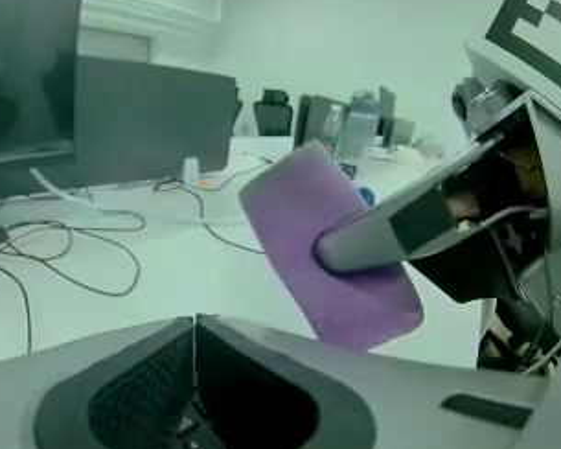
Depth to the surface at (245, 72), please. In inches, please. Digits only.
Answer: 129.3
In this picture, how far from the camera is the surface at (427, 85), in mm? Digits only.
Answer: 2536
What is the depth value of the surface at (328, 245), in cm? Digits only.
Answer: 16.1
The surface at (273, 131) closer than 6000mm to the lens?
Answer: yep
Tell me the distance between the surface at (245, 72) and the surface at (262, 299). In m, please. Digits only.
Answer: 3.631
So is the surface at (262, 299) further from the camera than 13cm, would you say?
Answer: yep
